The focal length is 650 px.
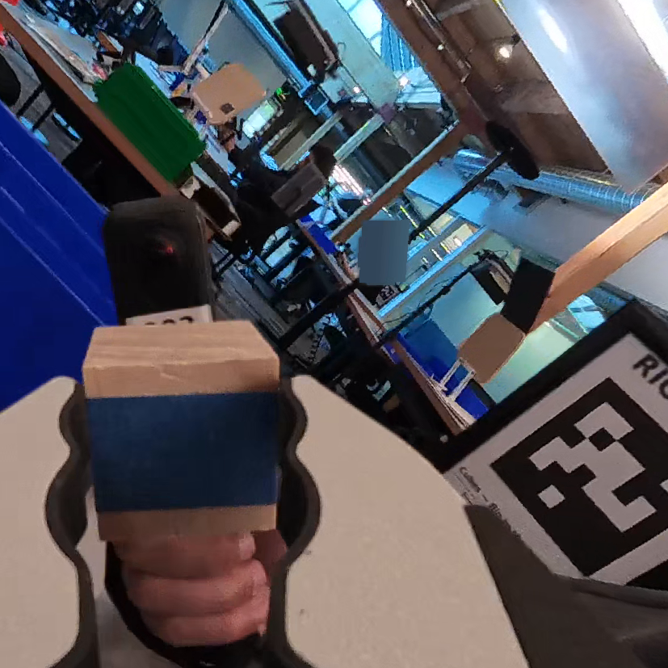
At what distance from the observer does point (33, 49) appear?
1564 mm

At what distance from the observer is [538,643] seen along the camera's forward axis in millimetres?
75

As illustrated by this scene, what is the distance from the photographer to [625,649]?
76 mm

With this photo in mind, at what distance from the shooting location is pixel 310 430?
0.108 m

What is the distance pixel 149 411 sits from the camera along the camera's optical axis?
125 millimetres

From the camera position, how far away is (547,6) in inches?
166.98

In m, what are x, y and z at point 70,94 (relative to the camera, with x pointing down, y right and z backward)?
(-0.574, -0.663, -1.588)

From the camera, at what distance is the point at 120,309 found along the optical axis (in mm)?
288

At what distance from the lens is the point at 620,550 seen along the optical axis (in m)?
0.719

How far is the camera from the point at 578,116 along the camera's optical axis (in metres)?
4.578
